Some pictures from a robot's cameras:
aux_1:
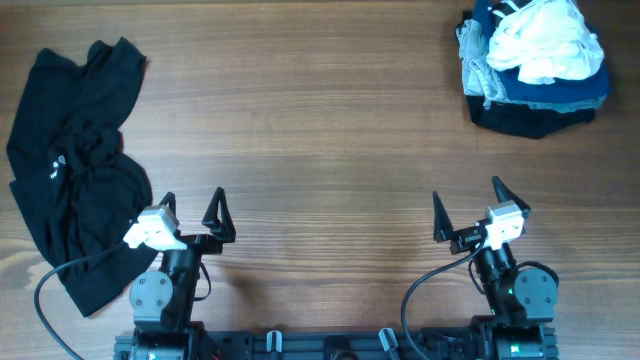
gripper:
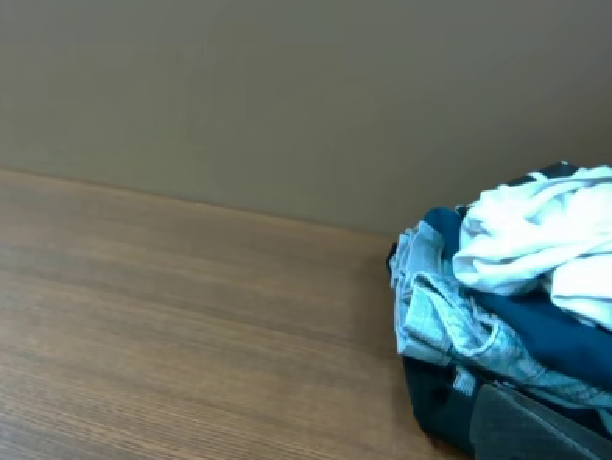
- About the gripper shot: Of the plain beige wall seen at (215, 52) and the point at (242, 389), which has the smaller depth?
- the point at (242, 389)
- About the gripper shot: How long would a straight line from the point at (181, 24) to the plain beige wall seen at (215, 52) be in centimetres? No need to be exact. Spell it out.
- five centimetres
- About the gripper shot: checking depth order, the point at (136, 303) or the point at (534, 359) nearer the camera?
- the point at (534, 359)
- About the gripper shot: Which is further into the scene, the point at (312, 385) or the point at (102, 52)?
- the point at (102, 52)
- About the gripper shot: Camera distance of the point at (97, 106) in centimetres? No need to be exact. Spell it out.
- sixty centimetres
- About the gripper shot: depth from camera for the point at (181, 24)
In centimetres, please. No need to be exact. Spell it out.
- fifty-five centimetres
